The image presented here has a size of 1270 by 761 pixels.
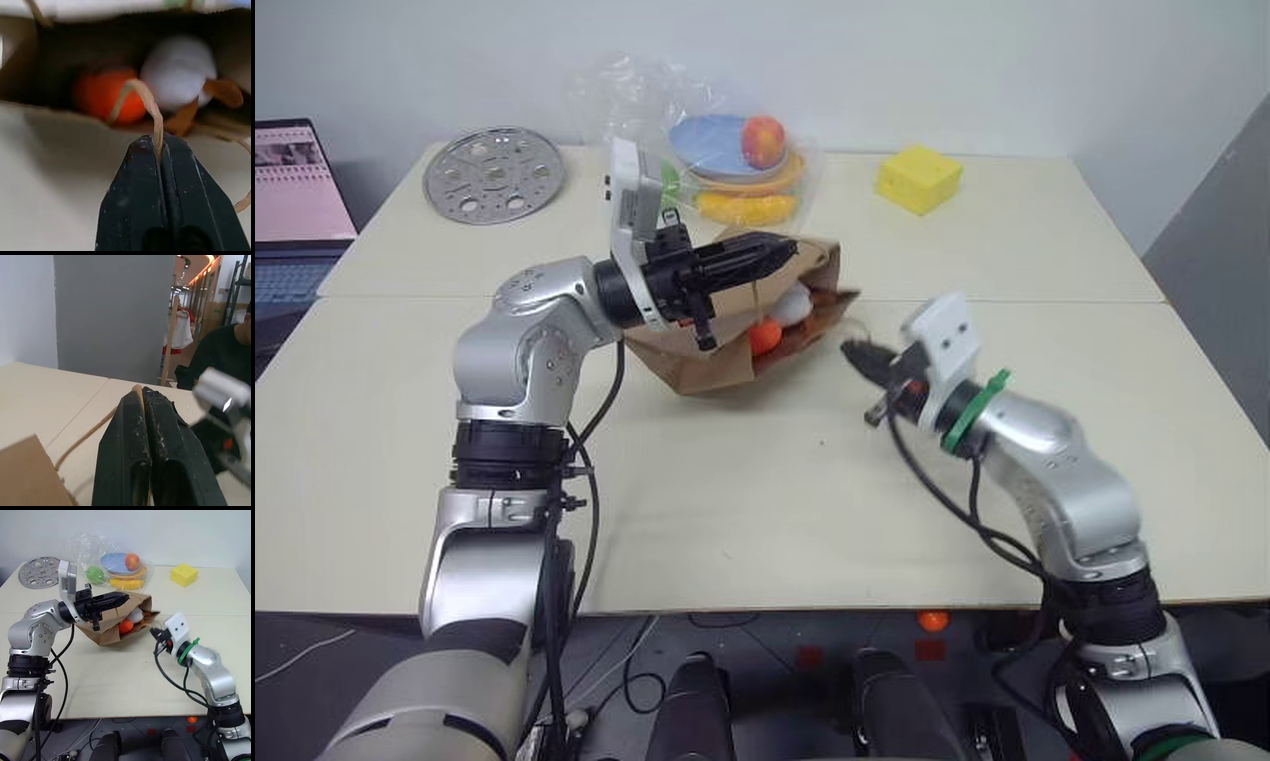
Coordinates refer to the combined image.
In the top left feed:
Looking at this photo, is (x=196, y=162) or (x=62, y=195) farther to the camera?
(x=62, y=195)

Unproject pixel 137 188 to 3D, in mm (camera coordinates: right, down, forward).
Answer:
(3, 15, 64)

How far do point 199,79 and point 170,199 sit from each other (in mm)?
145

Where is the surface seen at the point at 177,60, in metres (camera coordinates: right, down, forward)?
(0.037, -0.047, 0.194)

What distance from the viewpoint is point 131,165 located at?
7.3 centimetres

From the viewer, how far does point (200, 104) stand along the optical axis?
20.5cm

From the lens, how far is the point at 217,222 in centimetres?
5.9

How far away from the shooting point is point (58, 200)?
0.202 metres

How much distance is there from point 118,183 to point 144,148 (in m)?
0.015

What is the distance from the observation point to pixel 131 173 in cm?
6.9

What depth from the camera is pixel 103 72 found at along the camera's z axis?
0.209m

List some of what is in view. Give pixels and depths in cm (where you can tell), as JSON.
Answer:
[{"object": "white egg", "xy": [178, 75], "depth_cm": 19.4}, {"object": "orange carrot", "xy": [104, 95]}]

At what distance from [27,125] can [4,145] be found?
27 millimetres

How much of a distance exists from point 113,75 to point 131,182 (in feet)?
0.492

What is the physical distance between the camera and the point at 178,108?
0.660 feet

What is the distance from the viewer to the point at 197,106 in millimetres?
200
